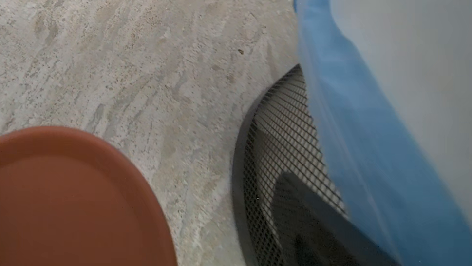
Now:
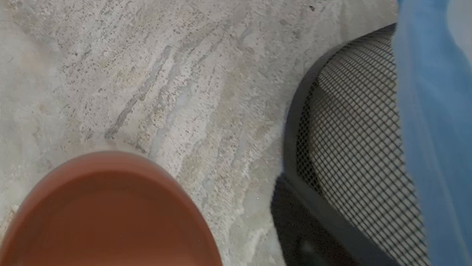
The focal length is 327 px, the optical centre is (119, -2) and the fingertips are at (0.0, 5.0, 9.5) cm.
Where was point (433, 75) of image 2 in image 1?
[331, 69]
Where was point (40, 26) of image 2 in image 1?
out of view
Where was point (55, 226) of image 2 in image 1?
out of view
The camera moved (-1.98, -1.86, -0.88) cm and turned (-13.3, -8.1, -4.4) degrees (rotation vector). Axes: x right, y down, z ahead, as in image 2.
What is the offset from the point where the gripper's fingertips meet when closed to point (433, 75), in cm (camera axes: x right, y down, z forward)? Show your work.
Same point in image 1: (331, 69)
Lens distortion: small
With the camera's turn undone = (331, 69) rotated by (13.3, 8.1, 4.4) degrees = (392, 14)
Disparity in y = 14 − 75 = -61 px
Pixels from centre = 14 − (-2) = 16 px
Depth = (focal length × move down − pixels from centre × move ahead) / disparity = (327 × (-1.86) − 16 × (-0.88)) / (-61) = (-608.22 − (-14.08)) / (-61) = -594.14 / (-61) = 9.7 cm
Right of the camera ≈ 9.4 cm
Down from the camera ≈ 2.1 cm
From the fingertips = (right, down, depth) − fingertips = (9.4, 2.1, 9.7) − (0.0, 5.0, 9.5) = (9.4, -2.9, 0.2) cm
Between the fingers? no
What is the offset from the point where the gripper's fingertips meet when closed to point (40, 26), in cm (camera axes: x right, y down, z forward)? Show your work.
Same point in image 1: out of view, so can't triangulate
Depth ≈ 24.5 cm
Right of the camera ≈ -5.9 cm
Down from the camera ≈ 1.9 cm
From the fingertips = (right, down, depth) − fingertips = (-5.9, 1.9, 24.5) − (0.0, 5.0, 9.5) = (-5.9, -3.1, 15.0) cm
Between the fingers? no
